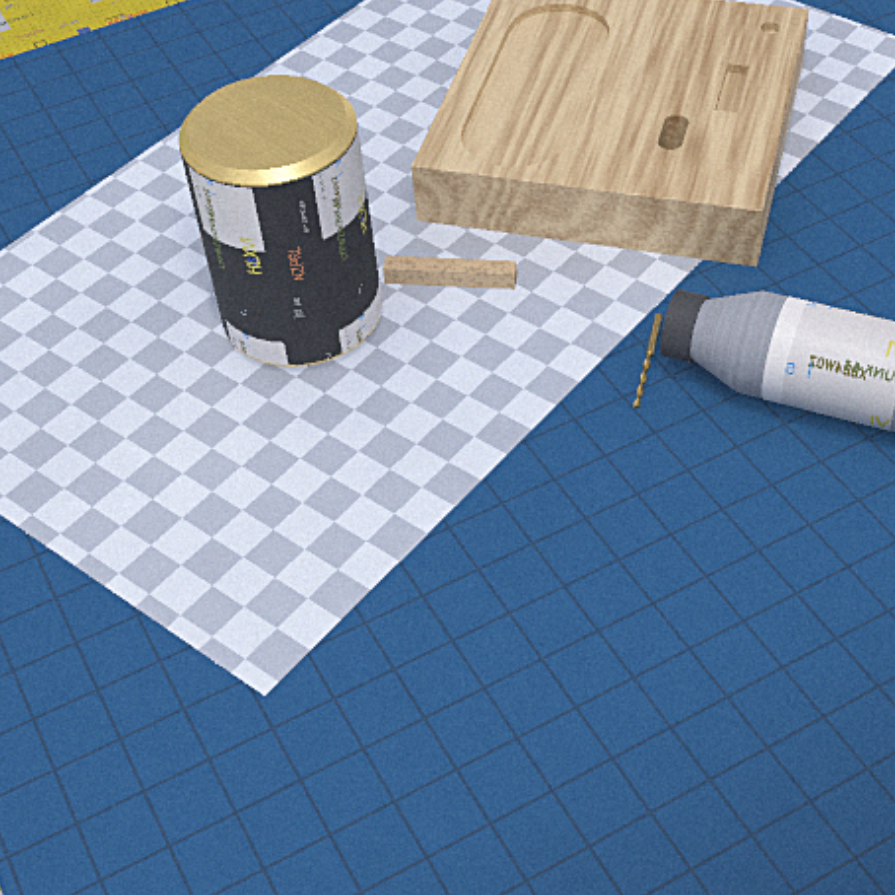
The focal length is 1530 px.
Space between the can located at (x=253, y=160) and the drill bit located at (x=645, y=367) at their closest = 12.3 cm
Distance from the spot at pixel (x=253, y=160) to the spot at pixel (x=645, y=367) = 19.3 cm
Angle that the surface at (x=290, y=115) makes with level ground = 0 degrees
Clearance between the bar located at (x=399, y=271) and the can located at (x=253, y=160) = 0.5 cm
